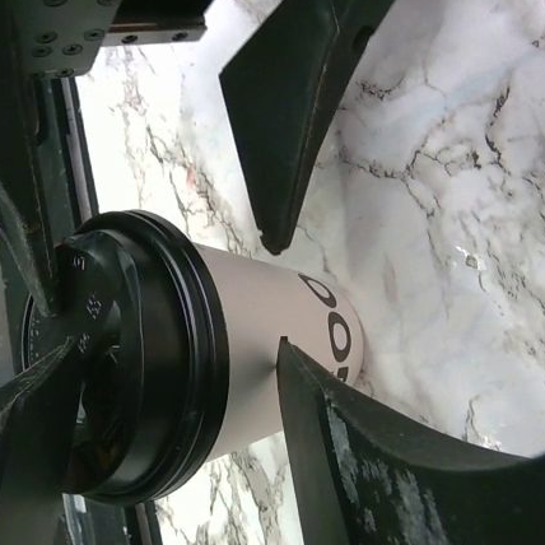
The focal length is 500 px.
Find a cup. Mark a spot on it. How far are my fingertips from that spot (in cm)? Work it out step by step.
Where the fingertips would meet: at (179, 359), depth ~ 14.9 cm
Cup: at (180, 386), depth ~ 12.6 cm
Ahead = object depth - fingertip depth = 12.6 - 14.9 = -2.3 cm
Right of the fingertips ~ 0.1 cm
Down from the fingertips ~ 0.4 cm
Distance = sqrt(ahead**2 + right**2 + down**2) = sqrt((-2.3)**2 + 0.1**2 + 0.4**2) = 2.3 cm
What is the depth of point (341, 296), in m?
0.213
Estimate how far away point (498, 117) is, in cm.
17.8
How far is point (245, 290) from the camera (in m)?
0.153
